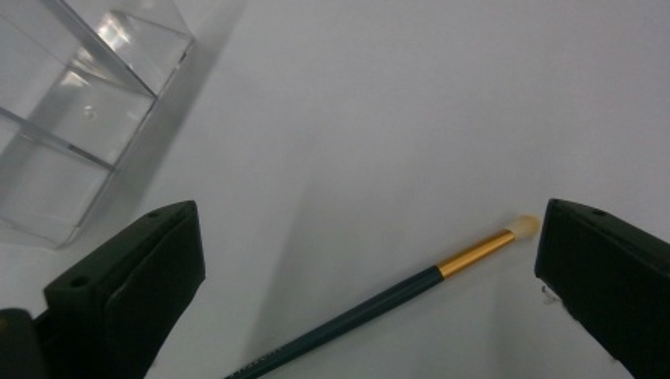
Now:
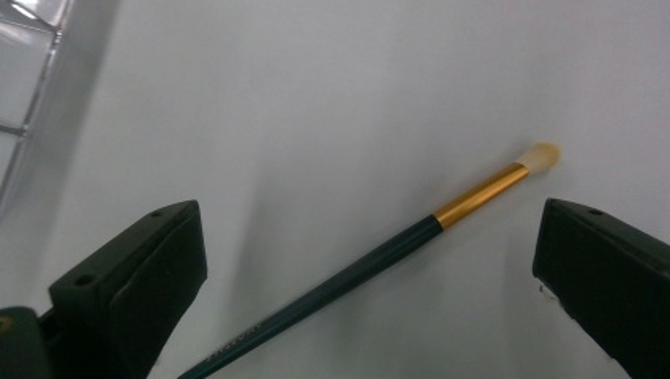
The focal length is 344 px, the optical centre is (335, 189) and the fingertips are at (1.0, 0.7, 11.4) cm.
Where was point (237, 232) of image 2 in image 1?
[268, 270]
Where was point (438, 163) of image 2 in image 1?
[441, 223]
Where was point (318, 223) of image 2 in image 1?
[337, 265]
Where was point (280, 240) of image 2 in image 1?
[302, 279]
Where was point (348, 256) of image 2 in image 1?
[360, 296]
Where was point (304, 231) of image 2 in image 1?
[324, 272]
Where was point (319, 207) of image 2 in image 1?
[339, 252]
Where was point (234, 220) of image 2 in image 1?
[267, 259]
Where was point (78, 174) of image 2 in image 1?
[148, 206]
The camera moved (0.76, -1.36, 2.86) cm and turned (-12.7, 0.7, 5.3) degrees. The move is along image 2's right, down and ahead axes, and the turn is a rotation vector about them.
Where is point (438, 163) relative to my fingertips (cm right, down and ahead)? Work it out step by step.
In image 1: (441, 223)
Lens distortion: small
Without the rotation = (441, 223) rotated by (12.7, -0.7, -5.3) degrees = (436, 137)
Disparity in y = 137 − 163 = -26 px
Pixels from centre = 137 − 189 = -52 px
Depth = (focal length × move down − pixels from centre × move ahead) / disparity = (344 × (-1.36) − (-52) × 2.86) / (-26) = (-467.84 − (-148.72)) / (-26) = -319.12 / (-26) = 12.3 cm
Right of the camera = (x − centre x) × depth / focal length = (438 − 335) × 12.3 / 344 = 3.7 cm
Down from the camera = (y − centre y) × depth / focal length = (163 − 189) × 12.3 / 344 = -0.9 cm
From the fingertips = (right, down, depth) − fingertips = (3.7, -0.9, 12.3) − (1.0, 0.7, 11.4) = (2.7, -1.6, 0.9) cm
Between the fingers? maybe
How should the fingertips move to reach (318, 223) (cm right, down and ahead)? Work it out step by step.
In image 1: (337, 265)
Lens distortion: small
Without the rotation = (337, 265) rotated by (12.7, -0.7, -5.3) degrees = (336, 187)
Disparity in y = 187 − 223 = -36 px
Pixels from centre = 187 − 189 = -2 px
Depth = (focal length × move down − pixels from centre × move ahead) / disparity = (344 × (-1.36) − (-2) × 2.86) / (-36) = (-467.84 − (-5.72)) / (-36) = -462.12 / (-36) = 12.8 cm
Right of the camera = (x − centre x) × depth / focal length = (318 − 335) × 12.8 / 344 = -0.6 cm
Down from the camera = (y − centre y) × depth / focal length = (223 − 189) × 12.8 / 344 = 1.3 cm
From the fingertips = (right, down, depth) − fingertips = (-0.6, 1.3, 12.8) − (1.0, 0.7, 11.4) = (-1.6, 0.6, 1.4) cm
Between the fingers? maybe
